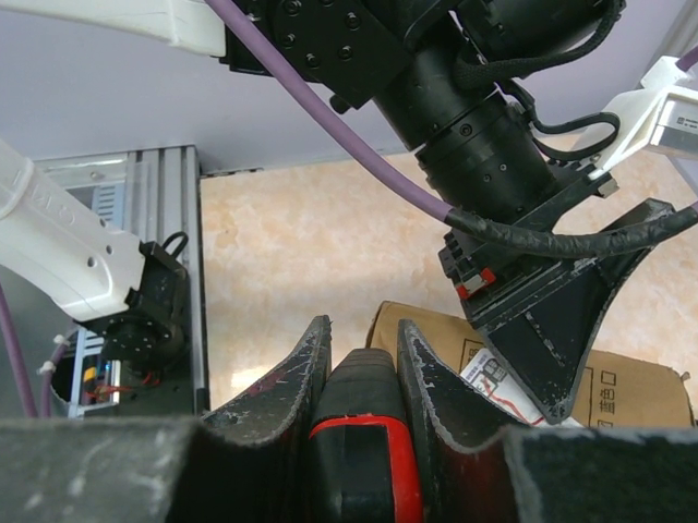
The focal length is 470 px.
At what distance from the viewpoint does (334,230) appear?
614 millimetres

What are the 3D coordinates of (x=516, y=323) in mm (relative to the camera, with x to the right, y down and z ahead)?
(78, 29, 214)

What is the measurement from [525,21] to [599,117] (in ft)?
0.20

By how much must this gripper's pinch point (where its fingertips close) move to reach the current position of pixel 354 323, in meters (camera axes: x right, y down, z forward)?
(0.001, 0.049, 0.393)

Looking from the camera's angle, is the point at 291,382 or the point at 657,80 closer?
the point at 291,382

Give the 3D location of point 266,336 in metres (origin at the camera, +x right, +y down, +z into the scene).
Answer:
(-0.091, 0.083, 0.533)

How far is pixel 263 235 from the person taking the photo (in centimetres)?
60.9

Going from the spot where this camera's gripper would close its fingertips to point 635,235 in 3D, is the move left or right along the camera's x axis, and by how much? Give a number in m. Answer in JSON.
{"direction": "right", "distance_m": 0.098}

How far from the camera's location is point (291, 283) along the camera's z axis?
570 mm

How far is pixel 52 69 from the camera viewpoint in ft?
1.85

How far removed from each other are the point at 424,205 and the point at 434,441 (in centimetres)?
11.5

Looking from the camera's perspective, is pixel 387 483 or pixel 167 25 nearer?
pixel 387 483

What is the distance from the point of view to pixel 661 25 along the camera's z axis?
2.146ft

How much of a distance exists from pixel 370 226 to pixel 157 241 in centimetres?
26.5

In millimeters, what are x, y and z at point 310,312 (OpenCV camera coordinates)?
(-44, 58, 549)

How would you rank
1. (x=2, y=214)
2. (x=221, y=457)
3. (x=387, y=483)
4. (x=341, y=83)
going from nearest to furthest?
(x=221, y=457)
(x=387, y=483)
(x=341, y=83)
(x=2, y=214)

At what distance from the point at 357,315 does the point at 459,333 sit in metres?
0.29

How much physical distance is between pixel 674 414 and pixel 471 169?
0.585 feet

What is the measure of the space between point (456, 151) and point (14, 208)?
0.889ft

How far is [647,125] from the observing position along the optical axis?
0.698ft

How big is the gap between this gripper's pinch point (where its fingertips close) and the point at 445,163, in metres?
0.12

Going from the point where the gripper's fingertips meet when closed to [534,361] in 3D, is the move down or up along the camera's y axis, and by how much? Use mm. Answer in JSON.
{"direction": "down", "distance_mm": 27}

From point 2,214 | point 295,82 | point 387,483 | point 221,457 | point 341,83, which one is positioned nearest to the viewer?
point 221,457

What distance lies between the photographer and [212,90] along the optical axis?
0.63 metres

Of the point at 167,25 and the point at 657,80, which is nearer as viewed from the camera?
the point at 167,25

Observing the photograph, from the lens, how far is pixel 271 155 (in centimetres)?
73.2

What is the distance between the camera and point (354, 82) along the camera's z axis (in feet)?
0.67
